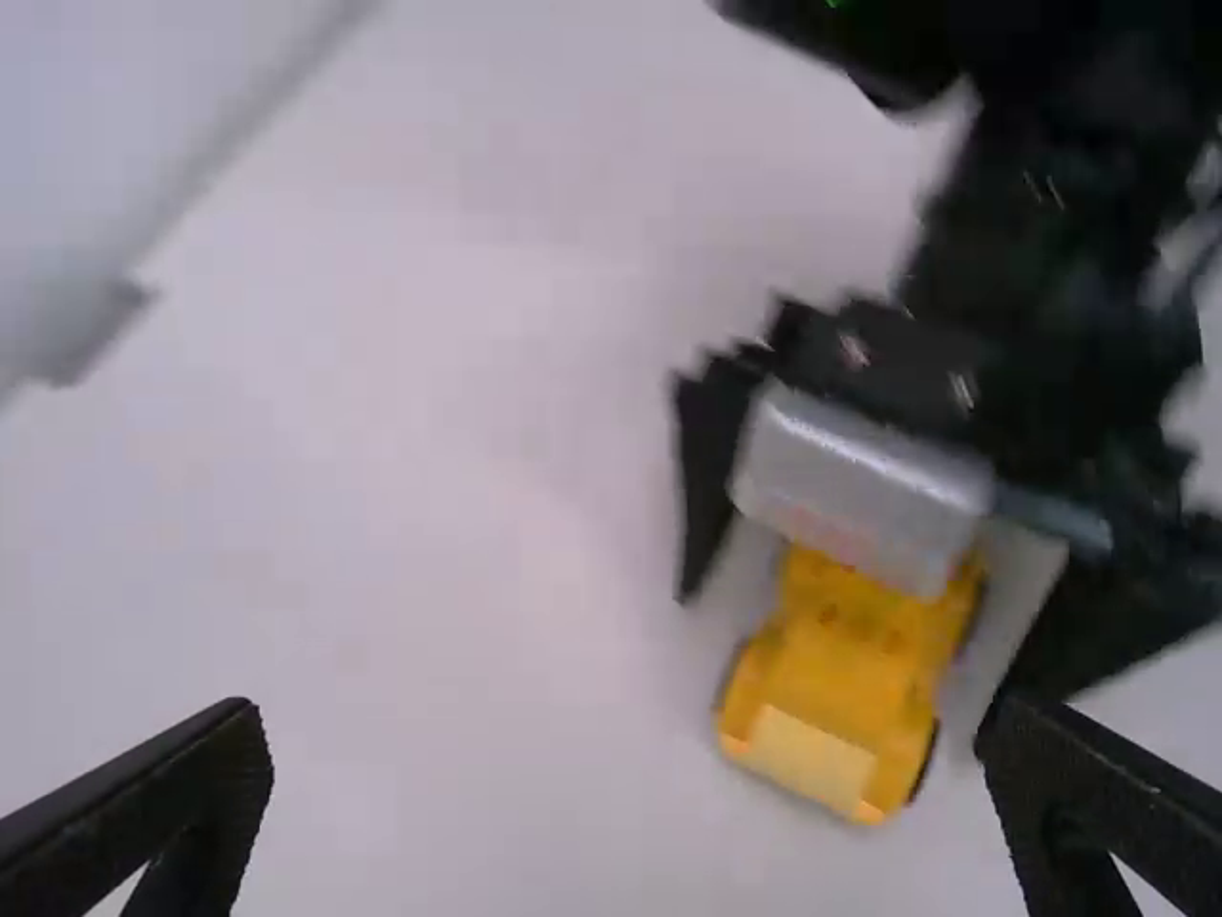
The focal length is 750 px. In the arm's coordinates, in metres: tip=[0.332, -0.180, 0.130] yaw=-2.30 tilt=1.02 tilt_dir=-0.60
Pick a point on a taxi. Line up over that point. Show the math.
Taxi: pixel (842, 677)
Spot straight below the gripper: (741, 842)
Offset right in the picture ~ 0.035 m
Offset up in the picture ~ 0.039 m
Picture right, in the arm's axes = (cos(yaw), sin(yaw)) = (cos(-2.30), sin(-2.30)) = (-0.666, -0.746)
Picture up, in the arm's axes = (-sin(yaw), cos(yaw)) = (0.746, -0.666)
Move = offset right * picture right + offset up * picture up = 0.035 * (-0.666, -0.746) + 0.039 * (0.746, -0.666) = (0.006, -0.052) m
New position = tip + move = (0.332, -0.180) + (0.006, -0.052) = (0.338, -0.232) m
Distance to move = sqrt(0.006**2 + (-0.052)**2) = 0.052 m
Already lined up (within 0.02 m)? 0.052 >= 0.02, so no
